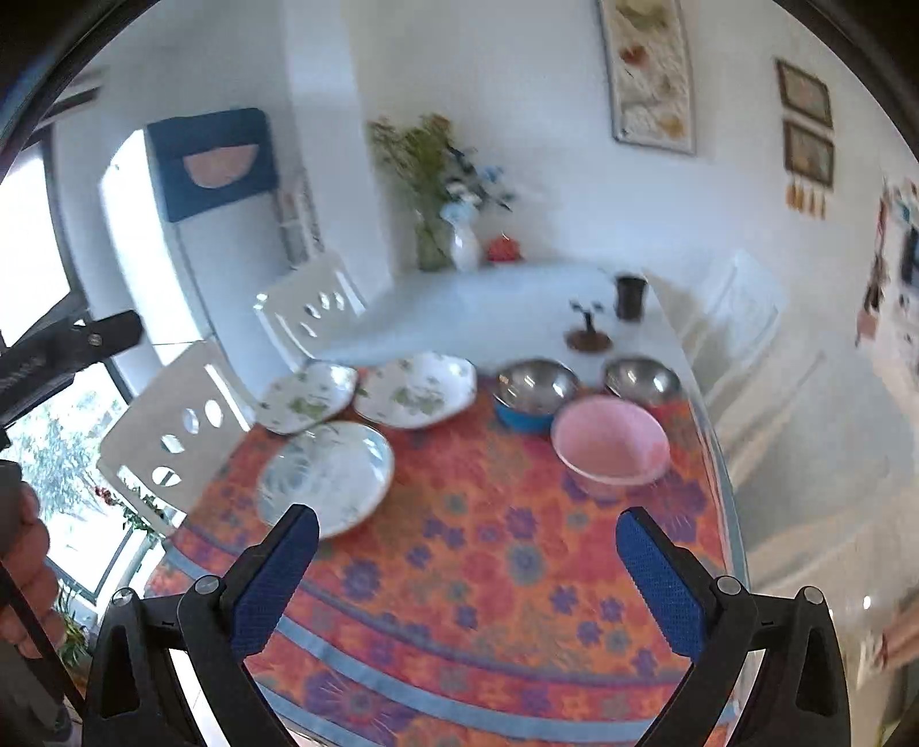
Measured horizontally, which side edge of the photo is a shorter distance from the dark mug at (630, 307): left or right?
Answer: right
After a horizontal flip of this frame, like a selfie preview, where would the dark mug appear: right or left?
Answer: left
